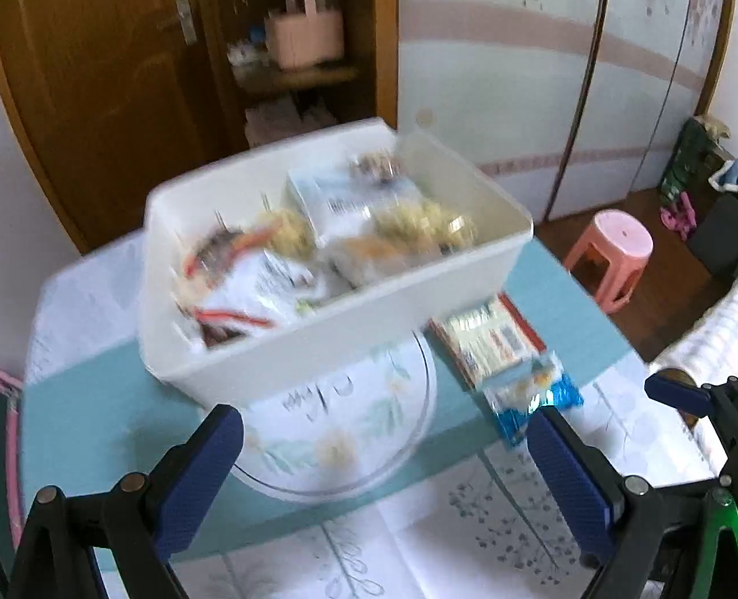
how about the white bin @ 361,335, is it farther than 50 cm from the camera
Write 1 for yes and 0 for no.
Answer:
0
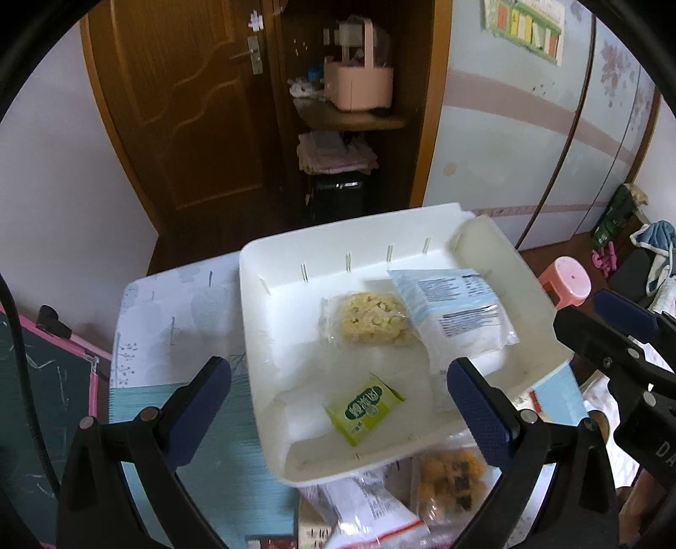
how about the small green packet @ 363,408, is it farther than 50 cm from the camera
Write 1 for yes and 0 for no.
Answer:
0
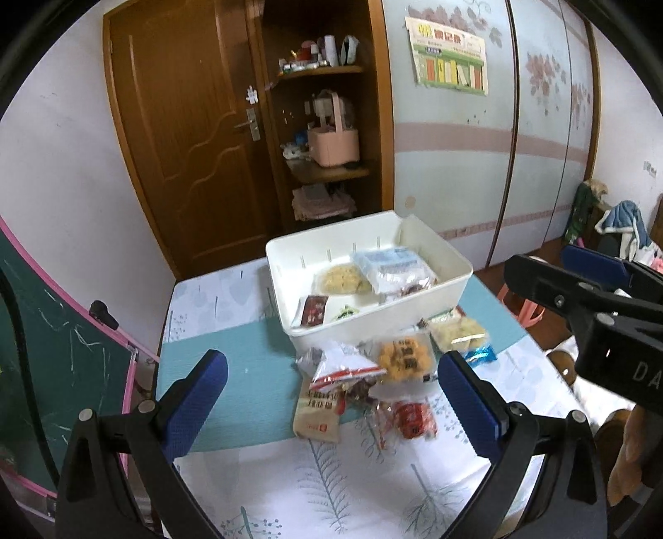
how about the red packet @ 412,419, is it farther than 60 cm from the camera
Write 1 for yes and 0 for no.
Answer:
0
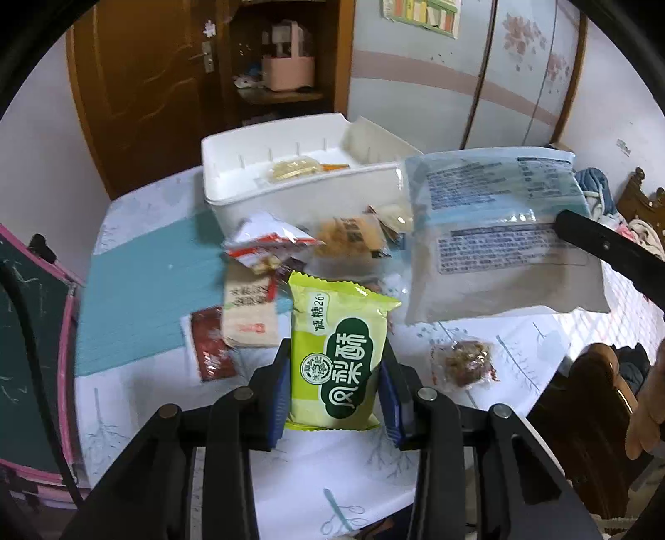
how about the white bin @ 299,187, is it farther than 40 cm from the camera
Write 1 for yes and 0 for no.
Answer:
0
